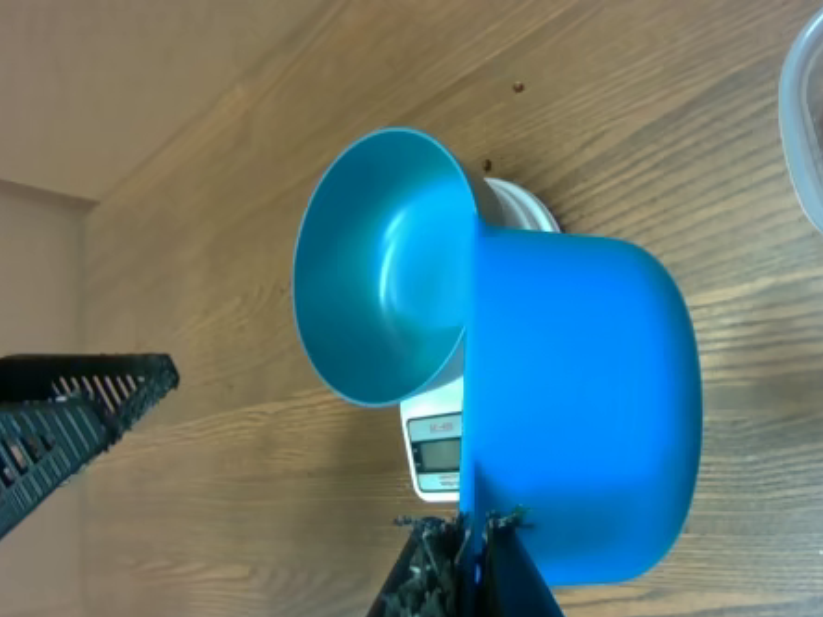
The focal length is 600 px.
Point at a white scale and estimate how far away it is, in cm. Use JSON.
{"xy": [430, 410], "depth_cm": 43.5}
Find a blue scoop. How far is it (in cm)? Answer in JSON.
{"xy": [582, 358], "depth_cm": 10.4}
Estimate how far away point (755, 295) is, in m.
0.32
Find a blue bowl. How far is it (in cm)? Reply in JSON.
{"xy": [401, 206], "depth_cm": 42.1}
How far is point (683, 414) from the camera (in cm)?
10.5
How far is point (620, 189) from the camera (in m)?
0.38
